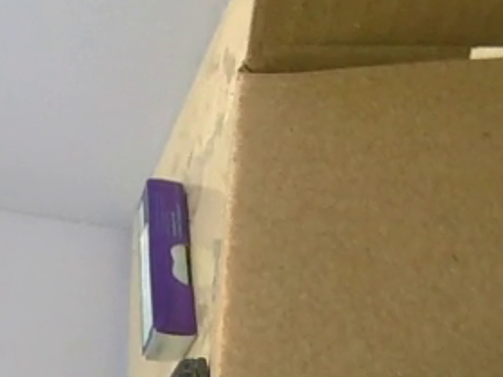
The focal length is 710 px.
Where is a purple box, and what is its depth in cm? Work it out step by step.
Pixel: (167, 322)
Opposite edges: (140, 270), (188, 268)
Size in pixels = √((188 - 140)² + (270 - 268)²) = 48 px
Real size ≈ 4.6 cm
Distance from the camera = focal length · real size / size in pixels = 710 · 4.6 / 48 = 68.0 cm
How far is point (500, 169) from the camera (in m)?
0.091
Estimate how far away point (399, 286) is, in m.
0.085
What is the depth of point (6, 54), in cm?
73.8
